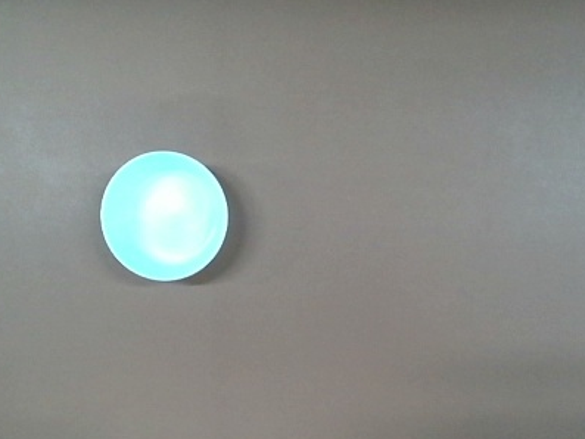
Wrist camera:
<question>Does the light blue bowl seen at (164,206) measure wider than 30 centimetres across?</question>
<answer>no</answer>
